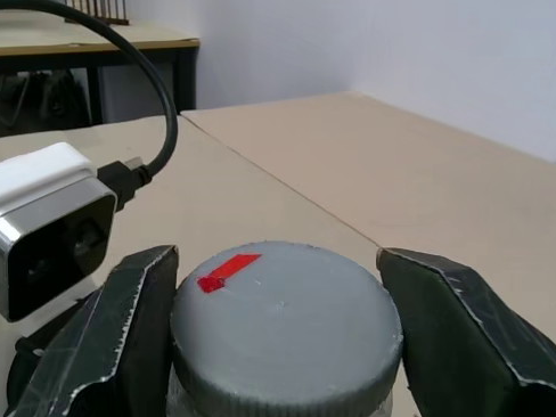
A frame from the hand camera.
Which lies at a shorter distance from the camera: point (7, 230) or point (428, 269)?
point (428, 269)
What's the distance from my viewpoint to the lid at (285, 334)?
82 mm
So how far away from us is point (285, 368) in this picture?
76 mm
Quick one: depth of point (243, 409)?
71 mm
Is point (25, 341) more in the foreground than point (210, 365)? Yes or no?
no
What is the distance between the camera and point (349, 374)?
76 mm
